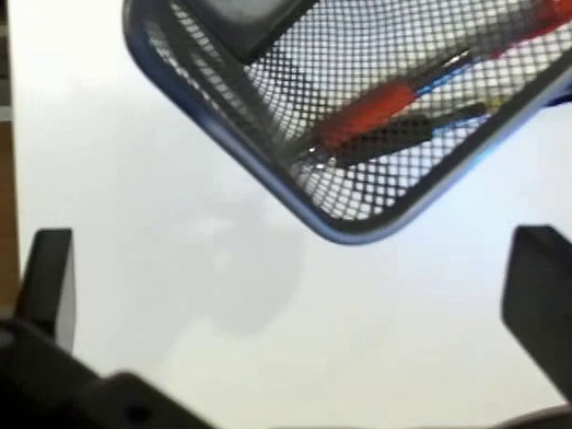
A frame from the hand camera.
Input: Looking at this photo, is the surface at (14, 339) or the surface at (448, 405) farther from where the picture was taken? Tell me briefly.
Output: Probably the surface at (448, 405).
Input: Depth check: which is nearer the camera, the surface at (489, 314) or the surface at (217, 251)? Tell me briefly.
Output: The surface at (217, 251), by the look of it.
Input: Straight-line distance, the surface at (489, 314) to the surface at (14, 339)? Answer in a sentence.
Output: My estimate is 0.331 metres.
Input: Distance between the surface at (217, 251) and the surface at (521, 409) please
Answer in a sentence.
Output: I get 0.203 metres.
